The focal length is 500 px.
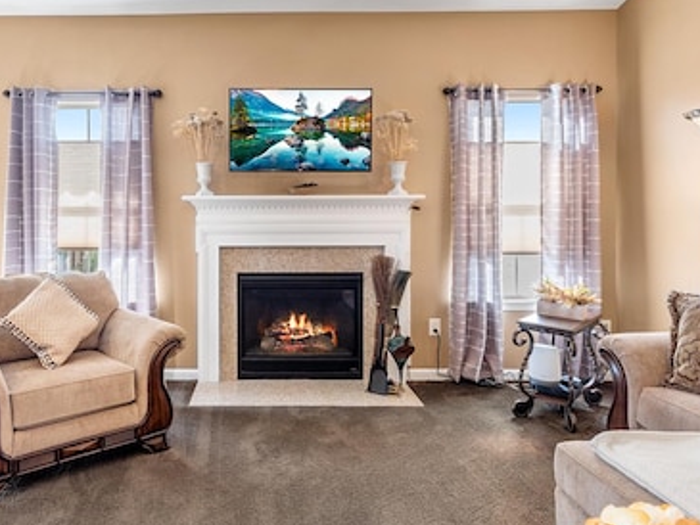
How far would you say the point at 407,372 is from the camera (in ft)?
13.2

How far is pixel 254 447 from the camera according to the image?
9.06 ft

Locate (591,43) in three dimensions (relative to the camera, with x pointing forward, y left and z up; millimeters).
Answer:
(4079, -1790, 1697)

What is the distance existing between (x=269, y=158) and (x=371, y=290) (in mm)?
1244

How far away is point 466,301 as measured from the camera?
399 cm

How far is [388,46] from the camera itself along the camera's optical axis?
380 centimetres

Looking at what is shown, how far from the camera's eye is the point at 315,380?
3808 mm

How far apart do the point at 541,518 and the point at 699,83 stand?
2.77 metres

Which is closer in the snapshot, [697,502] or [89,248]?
[697,502]

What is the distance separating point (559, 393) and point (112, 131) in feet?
11.3

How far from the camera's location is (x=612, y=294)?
14.2 ft

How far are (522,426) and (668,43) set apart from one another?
2.67 metres

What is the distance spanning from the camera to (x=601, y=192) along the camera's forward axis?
13.8ft

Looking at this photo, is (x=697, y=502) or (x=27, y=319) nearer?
(x=697, y=502)

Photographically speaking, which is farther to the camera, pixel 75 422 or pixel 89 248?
pixel 89 248

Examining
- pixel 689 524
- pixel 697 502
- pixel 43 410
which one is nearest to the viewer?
pixel 689 524

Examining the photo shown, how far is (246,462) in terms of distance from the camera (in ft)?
8.49

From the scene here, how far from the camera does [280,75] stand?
3667mm

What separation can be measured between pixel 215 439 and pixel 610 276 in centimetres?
322

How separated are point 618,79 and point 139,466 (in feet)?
14.0

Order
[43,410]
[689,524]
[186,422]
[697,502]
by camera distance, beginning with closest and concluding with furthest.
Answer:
[689,524]
[697,502]
[43,410]
[186,422]

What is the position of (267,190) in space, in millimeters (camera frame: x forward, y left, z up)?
(3745, 652, 555)

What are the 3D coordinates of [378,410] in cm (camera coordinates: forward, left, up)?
(340, -14, -93)
